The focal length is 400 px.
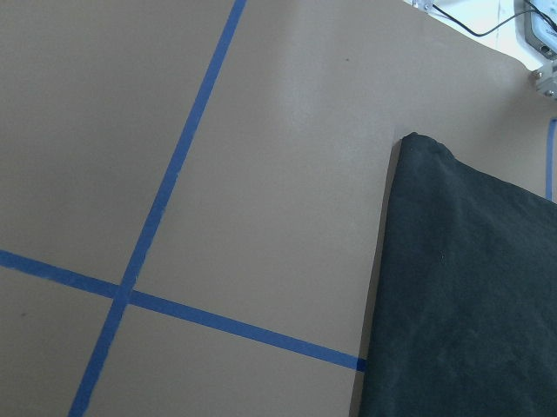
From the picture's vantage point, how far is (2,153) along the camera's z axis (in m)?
0.28

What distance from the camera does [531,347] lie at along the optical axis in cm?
39.1

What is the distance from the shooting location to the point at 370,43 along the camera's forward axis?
0.43m

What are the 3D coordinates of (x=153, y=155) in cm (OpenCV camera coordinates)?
(-9.9, -4.4, 32.0)

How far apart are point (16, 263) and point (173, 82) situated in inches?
7.21

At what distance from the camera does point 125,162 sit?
0.31 meters

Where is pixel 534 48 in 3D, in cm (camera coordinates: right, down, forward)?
(44.7, -28.5, 70.4)

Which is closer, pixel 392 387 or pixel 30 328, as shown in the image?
pixel 30 328

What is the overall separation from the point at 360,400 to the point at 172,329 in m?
0.16

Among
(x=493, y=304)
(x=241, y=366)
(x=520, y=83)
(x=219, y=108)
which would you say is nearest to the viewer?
(x=241, y=366)

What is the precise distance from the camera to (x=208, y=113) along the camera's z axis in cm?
34.6

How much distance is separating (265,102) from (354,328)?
0.699 feet

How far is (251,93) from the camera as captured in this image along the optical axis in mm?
365

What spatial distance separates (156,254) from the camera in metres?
0.30

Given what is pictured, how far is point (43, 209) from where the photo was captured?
0.931 ft

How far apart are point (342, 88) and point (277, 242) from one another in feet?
0.58

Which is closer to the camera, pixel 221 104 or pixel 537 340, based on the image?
pixel 221 104

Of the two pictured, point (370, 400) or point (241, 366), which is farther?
point (370, 400)

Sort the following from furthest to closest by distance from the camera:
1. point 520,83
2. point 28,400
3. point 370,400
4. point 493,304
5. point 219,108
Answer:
point 520,83, point 493,304, point 219,108, point 370,400, point 28,400

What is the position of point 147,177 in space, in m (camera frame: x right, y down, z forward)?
(-0.102, -0.026, 0.314)

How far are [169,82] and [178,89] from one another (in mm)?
10

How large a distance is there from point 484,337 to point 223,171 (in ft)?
0.93

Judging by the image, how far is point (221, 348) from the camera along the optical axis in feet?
0.98
